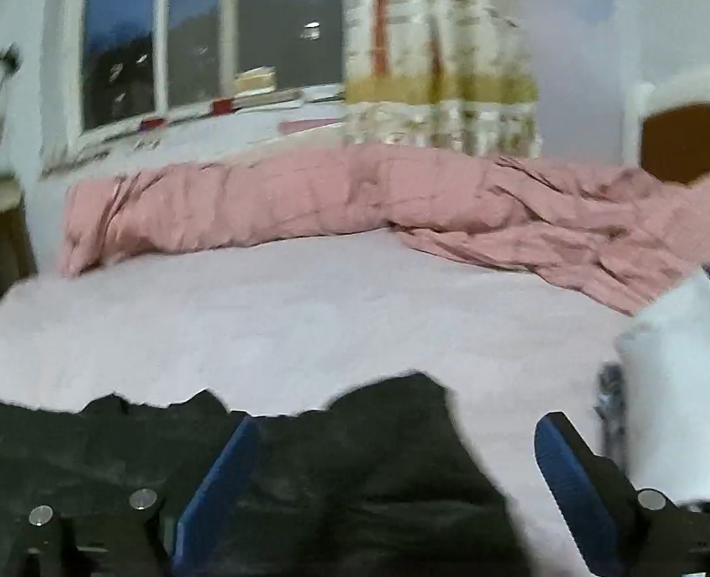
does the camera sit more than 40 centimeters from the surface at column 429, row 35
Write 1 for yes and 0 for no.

1

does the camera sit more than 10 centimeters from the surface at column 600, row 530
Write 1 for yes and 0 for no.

0

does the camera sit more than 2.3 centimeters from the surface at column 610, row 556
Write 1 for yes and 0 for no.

1

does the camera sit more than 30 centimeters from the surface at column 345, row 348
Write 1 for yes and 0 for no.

1

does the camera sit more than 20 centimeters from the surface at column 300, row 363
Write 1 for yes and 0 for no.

1

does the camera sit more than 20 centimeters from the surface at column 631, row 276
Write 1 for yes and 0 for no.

1

